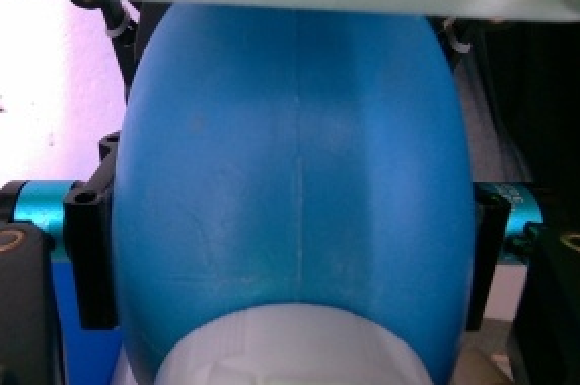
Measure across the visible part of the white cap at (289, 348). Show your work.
True size ≈ 3.2 cm
Endpoints: (173, 348), (410, 348)
Size in the image = 410 - 173 = 237 px
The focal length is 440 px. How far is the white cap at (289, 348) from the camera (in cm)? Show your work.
Depth = focal length × true size / size in the image = 440 × 3.2 / 237 = 5.9 cm
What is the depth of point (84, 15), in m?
0.29
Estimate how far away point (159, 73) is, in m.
0.07
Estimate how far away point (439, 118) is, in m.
0.07
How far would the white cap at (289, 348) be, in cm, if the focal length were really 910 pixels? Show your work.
Depth = focal length × true size / size in the image = 910 × 3.2 / 237 = 12.3 cm
